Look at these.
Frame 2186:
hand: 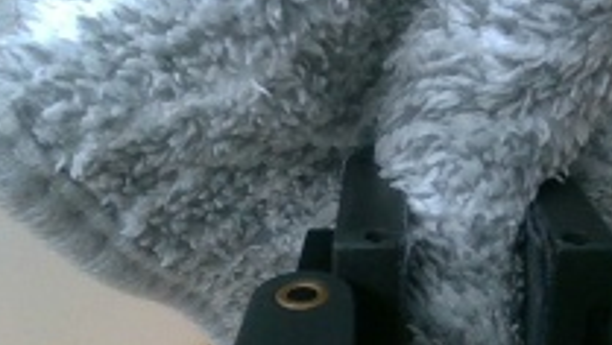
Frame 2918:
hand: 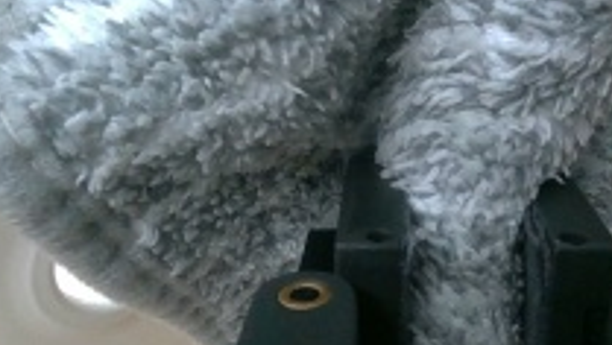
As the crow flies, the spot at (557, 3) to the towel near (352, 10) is 0.026 m.
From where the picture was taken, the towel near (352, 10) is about 0.083 m away.
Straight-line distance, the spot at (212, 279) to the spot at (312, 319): 0.033 m.
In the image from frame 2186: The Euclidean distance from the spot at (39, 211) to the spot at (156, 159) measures 0.018 m.
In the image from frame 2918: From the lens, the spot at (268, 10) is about 0.082 m away.
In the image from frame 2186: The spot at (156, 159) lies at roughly 0.090 m from the camera.
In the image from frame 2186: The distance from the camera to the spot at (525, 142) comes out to 0.083 m.
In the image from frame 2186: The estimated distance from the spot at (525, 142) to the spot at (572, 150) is 0.009 m.
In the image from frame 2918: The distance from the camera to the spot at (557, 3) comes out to 0.078 m.
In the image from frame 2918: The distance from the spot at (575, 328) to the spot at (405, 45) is 0.044 m.
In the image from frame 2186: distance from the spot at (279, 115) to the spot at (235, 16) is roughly 0.014 m
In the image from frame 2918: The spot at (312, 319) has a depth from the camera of 0.068 m.
